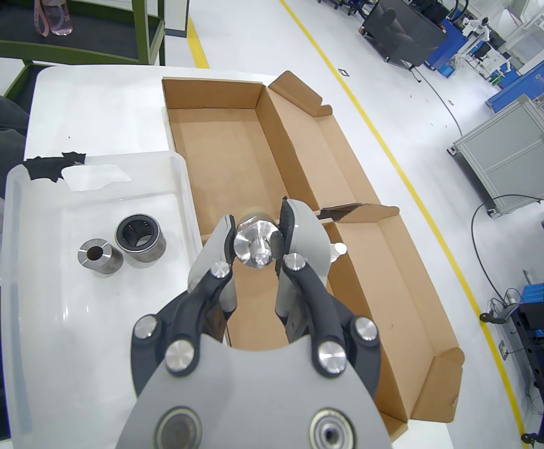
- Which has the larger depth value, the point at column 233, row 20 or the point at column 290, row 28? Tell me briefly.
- The point at column 290, row 28, by depth.
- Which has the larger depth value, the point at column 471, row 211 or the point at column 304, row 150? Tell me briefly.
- The point at column 471, row 211, by depth.
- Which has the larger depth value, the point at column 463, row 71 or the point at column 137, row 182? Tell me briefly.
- The point at column 463, row 71, by depth.
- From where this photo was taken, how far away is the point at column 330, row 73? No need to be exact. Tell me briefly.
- The camera is 2.0 metres from the point at column 330, row 73.
